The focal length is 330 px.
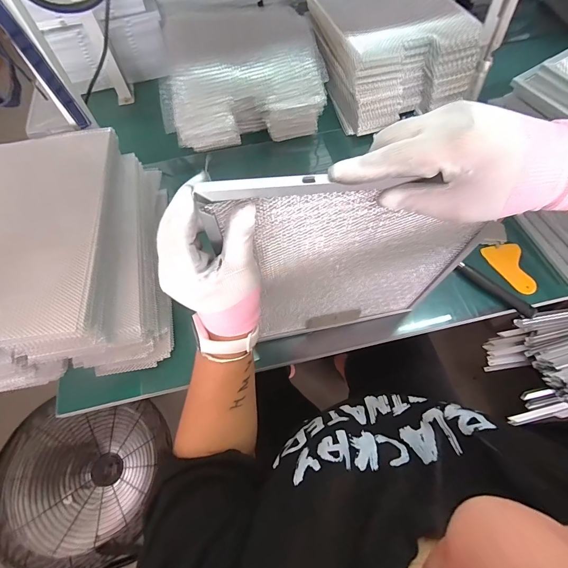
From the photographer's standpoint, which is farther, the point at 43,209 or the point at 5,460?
the point at 5,460

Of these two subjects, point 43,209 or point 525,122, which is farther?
point 43,209

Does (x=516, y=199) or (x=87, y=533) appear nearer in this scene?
(x=516, y=199)

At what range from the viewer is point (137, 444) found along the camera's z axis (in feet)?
3.23

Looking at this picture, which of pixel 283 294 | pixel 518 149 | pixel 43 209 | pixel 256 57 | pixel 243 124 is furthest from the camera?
pixel 243 124

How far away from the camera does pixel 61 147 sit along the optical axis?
52.4cm

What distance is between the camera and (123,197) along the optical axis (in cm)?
53.8

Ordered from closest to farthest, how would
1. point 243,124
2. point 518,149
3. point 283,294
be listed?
1. point 518,149
2. point 283,294
3. point 243,124

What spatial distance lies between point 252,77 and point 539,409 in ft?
2.87

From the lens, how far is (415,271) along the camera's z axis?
16.77 inches

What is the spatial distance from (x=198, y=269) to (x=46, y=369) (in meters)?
0.40

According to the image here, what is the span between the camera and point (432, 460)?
0.930ft

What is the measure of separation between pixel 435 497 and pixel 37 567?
99.1 cm

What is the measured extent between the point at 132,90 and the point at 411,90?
692 mm

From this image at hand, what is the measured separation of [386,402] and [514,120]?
27.5cm

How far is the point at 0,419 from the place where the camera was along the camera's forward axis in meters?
1.44

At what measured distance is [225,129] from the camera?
0.62 metres

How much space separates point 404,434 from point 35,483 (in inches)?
36.21

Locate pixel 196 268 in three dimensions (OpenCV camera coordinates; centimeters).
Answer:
(-6.6, -1.1, 24.9)

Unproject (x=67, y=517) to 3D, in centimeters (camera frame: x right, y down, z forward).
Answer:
(-52.0, 56.1, 79.2)

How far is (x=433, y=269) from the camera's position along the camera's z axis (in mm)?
427

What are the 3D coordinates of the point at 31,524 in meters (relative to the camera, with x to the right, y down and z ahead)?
(-0.589, 0.561, 0.769)

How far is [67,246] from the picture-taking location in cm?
51.6
